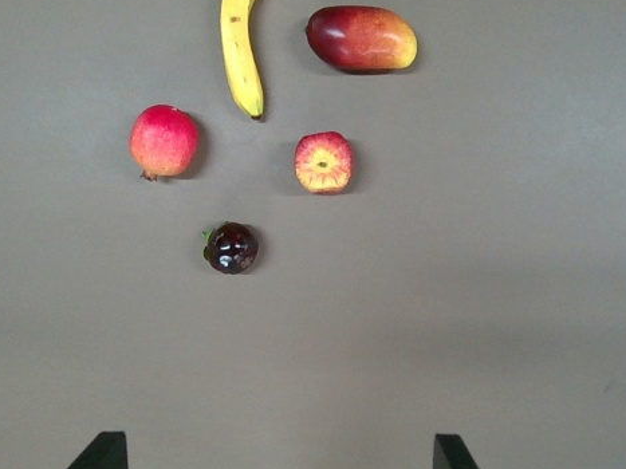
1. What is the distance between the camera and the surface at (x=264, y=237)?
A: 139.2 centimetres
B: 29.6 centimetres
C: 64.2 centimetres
C
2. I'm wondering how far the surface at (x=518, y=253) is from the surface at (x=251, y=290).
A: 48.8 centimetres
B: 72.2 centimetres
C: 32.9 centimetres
C
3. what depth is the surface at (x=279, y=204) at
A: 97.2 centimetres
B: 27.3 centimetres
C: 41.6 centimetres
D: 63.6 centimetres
D
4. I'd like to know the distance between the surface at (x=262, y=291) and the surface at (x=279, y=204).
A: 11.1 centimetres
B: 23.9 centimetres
A
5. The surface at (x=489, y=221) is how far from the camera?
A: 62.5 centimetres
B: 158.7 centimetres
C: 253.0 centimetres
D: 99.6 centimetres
A
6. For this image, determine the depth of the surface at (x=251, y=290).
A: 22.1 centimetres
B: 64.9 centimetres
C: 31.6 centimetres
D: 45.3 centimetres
B
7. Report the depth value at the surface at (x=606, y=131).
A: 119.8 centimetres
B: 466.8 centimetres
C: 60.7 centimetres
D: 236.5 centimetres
C
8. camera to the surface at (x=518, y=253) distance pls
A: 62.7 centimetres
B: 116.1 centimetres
A
